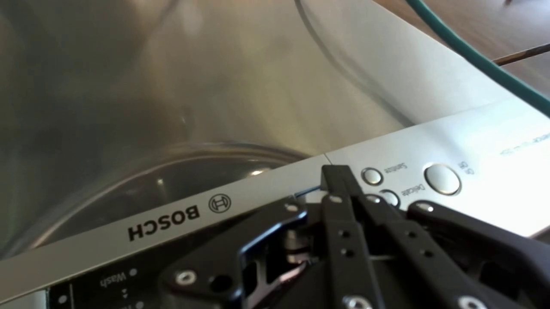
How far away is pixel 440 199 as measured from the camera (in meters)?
0.179

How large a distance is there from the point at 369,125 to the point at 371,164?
0.060 metres

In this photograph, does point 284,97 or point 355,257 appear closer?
point 355,257

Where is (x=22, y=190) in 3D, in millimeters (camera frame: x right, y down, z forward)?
(-147, 20, 182)

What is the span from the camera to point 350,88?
0.874 ft

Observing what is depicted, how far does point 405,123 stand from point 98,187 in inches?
8.52

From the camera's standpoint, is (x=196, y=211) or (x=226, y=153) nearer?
(x=196, y=211)

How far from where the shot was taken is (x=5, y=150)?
0.659 feet

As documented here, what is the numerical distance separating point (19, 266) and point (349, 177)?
152 millimetres

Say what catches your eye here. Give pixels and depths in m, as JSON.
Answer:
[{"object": "Sanitize button", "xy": [372, 177], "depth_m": 0.182}, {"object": "Bosch dishwasher", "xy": [267, 85], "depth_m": 0.263}]

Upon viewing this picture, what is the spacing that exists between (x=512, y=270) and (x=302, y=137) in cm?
14.8

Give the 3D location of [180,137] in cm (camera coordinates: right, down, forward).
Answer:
(-6.7, -1.2, 21.7)

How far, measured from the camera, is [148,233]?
0.149 meters

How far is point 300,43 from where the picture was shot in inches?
12.26

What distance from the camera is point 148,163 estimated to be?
201 mm

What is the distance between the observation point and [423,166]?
19.2 centimetres

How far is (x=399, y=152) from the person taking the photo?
197 mm

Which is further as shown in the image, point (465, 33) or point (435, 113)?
point (465, 33)
